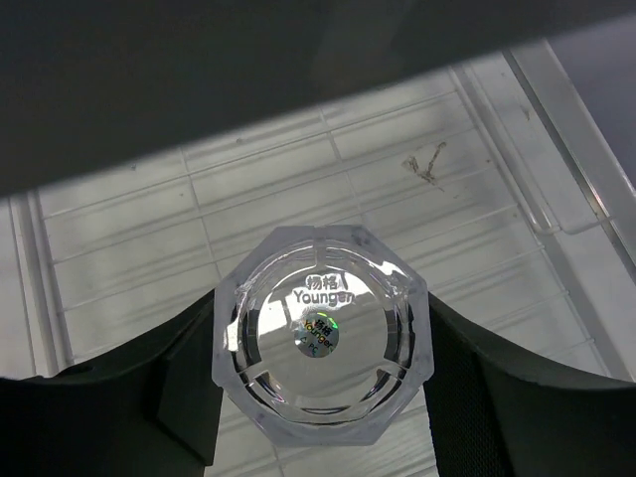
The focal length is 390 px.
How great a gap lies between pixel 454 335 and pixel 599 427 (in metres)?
0.058

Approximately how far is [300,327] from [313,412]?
2.4 cm

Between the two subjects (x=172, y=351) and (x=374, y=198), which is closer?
(x=172, y=351)

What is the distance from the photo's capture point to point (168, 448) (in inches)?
2.64

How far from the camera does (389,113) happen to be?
0.929ft

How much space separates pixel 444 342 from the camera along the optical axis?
0.092m

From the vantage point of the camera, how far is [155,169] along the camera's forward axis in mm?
270

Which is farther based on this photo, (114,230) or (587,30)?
(587,30)

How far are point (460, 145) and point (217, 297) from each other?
8.85 inches

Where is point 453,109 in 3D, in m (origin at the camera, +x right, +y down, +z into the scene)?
(0.094, -0.099, 0.285)

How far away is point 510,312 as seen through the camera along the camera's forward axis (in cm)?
24.8

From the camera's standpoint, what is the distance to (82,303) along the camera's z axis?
0.245 metres

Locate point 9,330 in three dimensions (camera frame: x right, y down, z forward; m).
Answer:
(-0.148, 0.040, 0.181)

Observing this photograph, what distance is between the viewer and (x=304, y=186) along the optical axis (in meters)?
0.268

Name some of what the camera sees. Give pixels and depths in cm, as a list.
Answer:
- dish rack (118,230): 25.8 cm

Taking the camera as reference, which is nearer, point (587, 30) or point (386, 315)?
point (386, 315)

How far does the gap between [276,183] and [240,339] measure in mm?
170

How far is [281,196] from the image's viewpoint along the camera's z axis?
10.48 inches
